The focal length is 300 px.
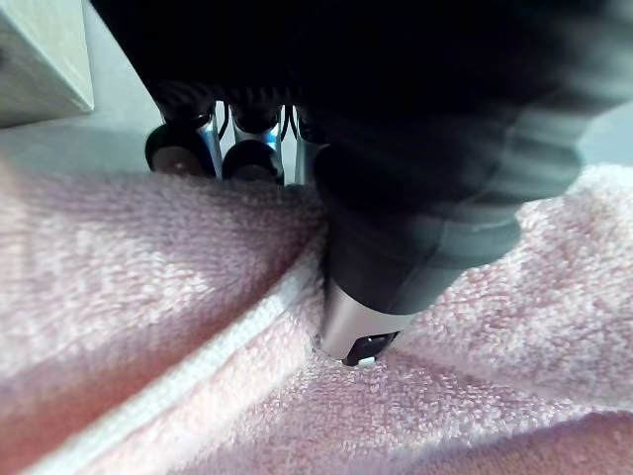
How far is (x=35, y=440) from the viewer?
0.093m

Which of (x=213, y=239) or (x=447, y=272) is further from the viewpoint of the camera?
(x=213, y=239)

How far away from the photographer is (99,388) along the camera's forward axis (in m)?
0.099

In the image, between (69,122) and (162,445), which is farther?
(69,122)

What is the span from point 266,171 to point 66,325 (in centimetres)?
8.6

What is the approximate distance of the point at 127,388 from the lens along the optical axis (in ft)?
0.328

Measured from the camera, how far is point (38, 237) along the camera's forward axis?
9.5 centimetres

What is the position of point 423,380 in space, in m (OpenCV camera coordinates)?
(0.035, 0.046, 0.103)

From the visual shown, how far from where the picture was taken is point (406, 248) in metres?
0.060

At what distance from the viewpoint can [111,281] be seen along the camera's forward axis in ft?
0.327

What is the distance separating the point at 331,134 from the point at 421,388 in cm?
8.9

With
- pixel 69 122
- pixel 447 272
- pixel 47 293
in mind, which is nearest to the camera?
pixel 447 272

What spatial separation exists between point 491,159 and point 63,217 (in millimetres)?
122

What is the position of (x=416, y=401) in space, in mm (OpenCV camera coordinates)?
(32, 53, 103)

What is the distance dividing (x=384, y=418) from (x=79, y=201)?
0.127m

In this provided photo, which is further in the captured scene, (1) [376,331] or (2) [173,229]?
(2) [173,229]

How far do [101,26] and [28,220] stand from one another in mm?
122

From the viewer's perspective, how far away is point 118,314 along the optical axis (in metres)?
0.100

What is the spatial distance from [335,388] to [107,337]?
0.262ft

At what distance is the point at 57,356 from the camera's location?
0.317 ft

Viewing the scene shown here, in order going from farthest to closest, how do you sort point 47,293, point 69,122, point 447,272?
point 69,122 → point 47,293 → point 447,272

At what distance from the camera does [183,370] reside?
0.099 meters

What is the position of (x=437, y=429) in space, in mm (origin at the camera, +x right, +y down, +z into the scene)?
(39, 63, 102)
